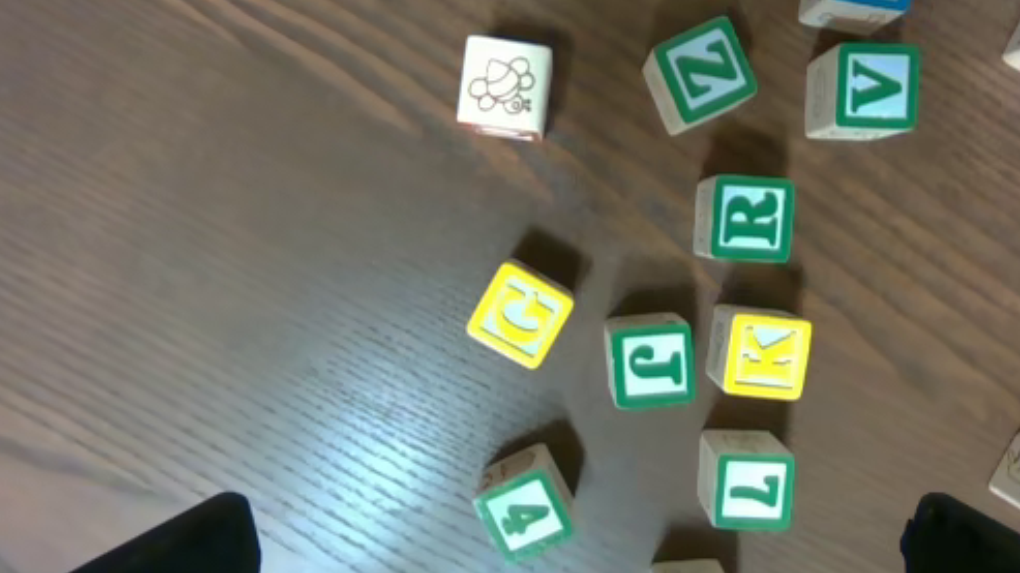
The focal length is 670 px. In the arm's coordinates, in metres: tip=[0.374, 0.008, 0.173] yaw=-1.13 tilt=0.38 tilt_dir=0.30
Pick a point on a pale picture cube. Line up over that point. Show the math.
Pale picture cube: at (510, 65)
Where the gripper would land: (549, 355)
Error right in the picture ~ -0.014 m
Error up in the picture ~ 0.104 m
Picture right, in the arm's axes = (cos(yaw), sin(yaw)) = (cos(-1.13), sin(-1.13)) = (0.427, -0.904)
Picture up, in the arm's axes = (-sin(yaw), cos(yaw)) = (0.904, 0.427)
Move = error right * picture right + error up * picture up = -0.014 * (0.427, -0.904) + 0.104 * (0.904, 0.427) = (0.088, 0.057) m
New position = tip + move = (0.374, 0.008) + (0.088, 0.057) = (0.462, 0.065) m
Distance to move = sqrt(0.088**2 + 0.057**2) = 0.105 m
Lined up before the move (within 0.02 m)? 0.105 >= 0.02, so no
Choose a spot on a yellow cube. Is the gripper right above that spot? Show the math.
Yellow cube: at (522, 313)
Where the gripper would land: (549, 355)
Error right in the picture ~ -0.009 m
Error up in the picture ~ 0.015 m
Picture right, in the arm's axes = (cos(yaw), sin(yaw)) = (cos(-1.13), sin(-1.13)) = (0.427, -0.904)
Picture up, in the arm's axes = (-sin(yaw), cos(yaw)) = (0.904, 0.427)
Move = error right * picture right + error up * picture up = -0.009 * (0.427, -0.904) + 0.015 * (0.904, 0.427) = (0.010, 0.015) m
New position = tip + move = (0.374, 0.008) + (0.010, 0.015) = (0.384, 0.023) m
Distance to move = sqrt(0.010**2 + 0.015**2) = 0.018 m
Lined up (within 0.02 m)? 0.018 < 0.02, so yes
